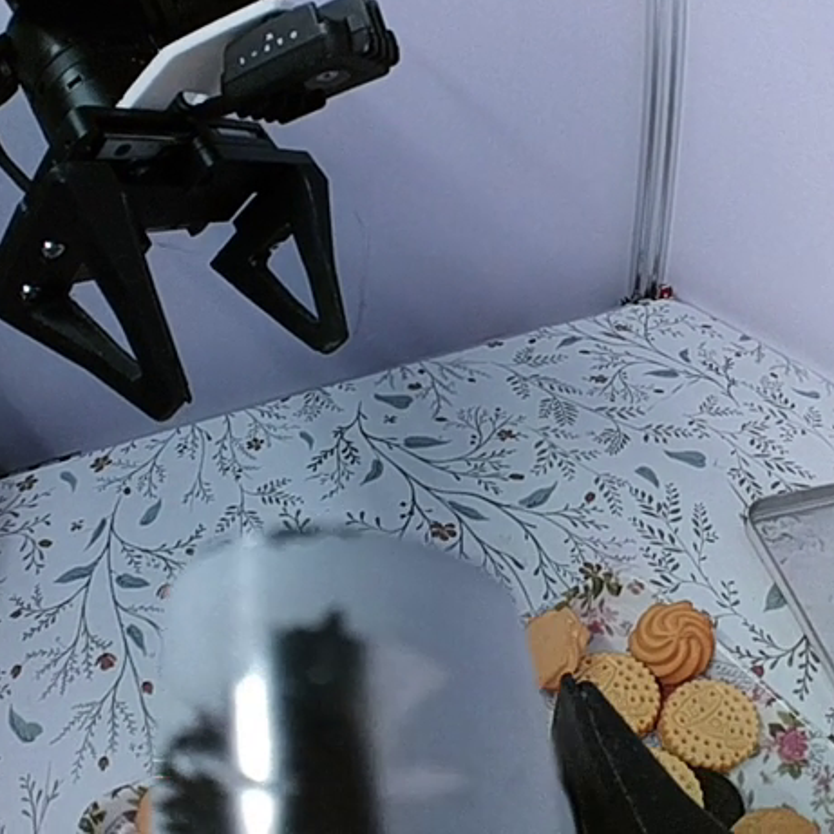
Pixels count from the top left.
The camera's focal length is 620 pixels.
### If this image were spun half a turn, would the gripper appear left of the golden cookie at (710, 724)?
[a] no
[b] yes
a

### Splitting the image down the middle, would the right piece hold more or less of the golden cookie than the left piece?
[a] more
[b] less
a

